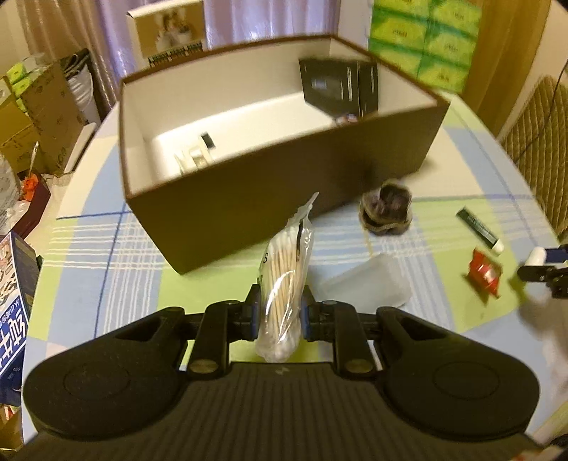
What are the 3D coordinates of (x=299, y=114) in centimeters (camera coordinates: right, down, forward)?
(2.7, -17.8, 39.5)

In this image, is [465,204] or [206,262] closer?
[206,262]

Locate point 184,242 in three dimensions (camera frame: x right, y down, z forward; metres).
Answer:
(-0.081, 0.013, 0.210)

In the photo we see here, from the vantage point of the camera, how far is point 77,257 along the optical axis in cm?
25.0

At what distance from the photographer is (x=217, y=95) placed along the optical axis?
0.362 metres

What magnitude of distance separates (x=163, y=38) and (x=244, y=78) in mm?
194

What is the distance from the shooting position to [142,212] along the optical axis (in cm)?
16.2

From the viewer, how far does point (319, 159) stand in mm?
210

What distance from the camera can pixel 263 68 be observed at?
1.177 ft

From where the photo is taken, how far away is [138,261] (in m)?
0.253

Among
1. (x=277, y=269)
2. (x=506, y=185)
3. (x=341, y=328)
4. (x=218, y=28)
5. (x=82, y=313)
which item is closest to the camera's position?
(x=341, y=328)

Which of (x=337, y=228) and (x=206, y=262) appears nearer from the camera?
(x=206, y=262)

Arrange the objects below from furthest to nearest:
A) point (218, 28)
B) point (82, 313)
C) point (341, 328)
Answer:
point (218, 28) → point (82, 313) → point (341, 328)

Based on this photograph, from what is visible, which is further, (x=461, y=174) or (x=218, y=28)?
(x=218, y=28)

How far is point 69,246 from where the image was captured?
0.258m

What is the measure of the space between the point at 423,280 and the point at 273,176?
7.36 inches

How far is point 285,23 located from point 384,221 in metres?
1.332

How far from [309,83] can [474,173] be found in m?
0.309

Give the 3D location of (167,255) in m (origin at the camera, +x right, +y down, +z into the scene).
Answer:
(-0.099, 0.025, 0.212)

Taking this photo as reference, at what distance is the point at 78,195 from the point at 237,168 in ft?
0.977

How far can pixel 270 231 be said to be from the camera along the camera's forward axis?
0.870 ft

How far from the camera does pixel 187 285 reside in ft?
0.790

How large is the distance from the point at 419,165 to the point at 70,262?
0.473 meters
